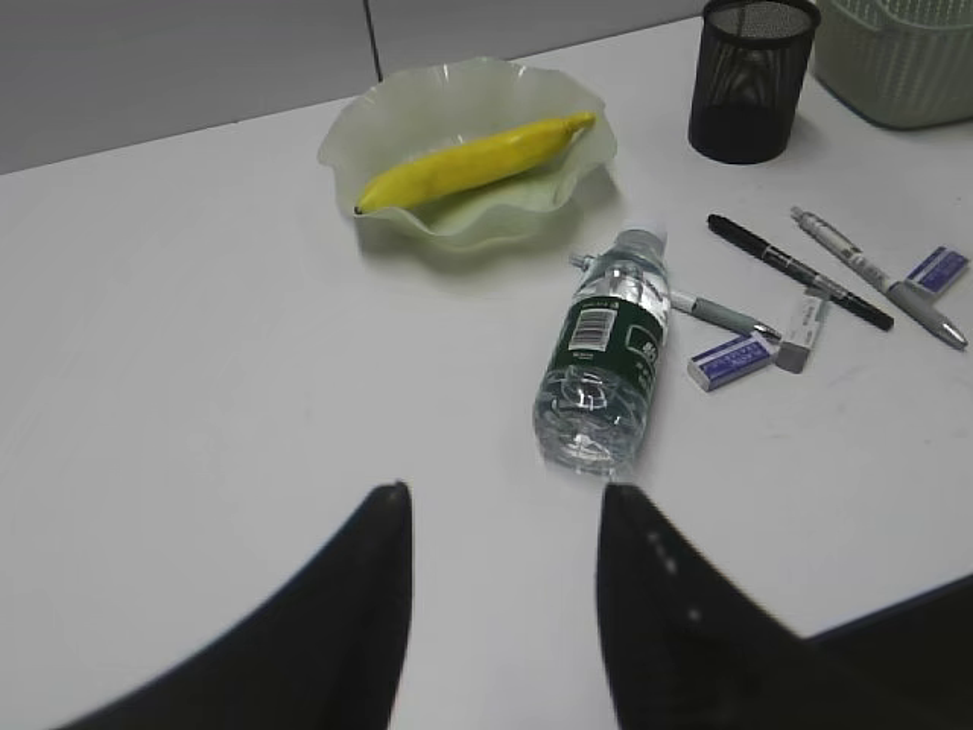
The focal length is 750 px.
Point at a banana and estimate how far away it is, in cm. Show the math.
Location: (484, 160)
Edges: (358, 198), (575, 133)
Apparent size = sqrt((575 - 358)^2 + (198 - 133)^2) = 227 px
Physical size ≈ 17.0 cm
Distance = focal length * physical size / apparent size = 750 * 17.0 / 227 = 56.2 cm
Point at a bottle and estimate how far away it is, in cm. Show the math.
Location: (593, 402)
Edges: (560, 335), (658, 356)
Apparent size = sqrt((658 - 560)^2 + (356 - 335)^2) = 100 px
Physical size ≈ 5.4 cm
Distance = focal length * physical size / apparent size = 750 * 5.4 / 100 = 40.5 cm
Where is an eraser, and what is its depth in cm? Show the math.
Location: (748, 353)
Edges: (692, 377), (769, 344)
Apparent size = sqrt((769 - 692)^2 + (377 - 344)^2) = 84 px
Physical size ≈ 5.1 cm
Distance = focal length * physical size / apparent size = 750 * 5.1 / 84 = 45.5 cm
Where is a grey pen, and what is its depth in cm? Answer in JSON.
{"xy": [906, 297], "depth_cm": 46.8}
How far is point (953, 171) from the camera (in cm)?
55.8
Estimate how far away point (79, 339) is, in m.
0.50
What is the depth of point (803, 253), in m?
0.51
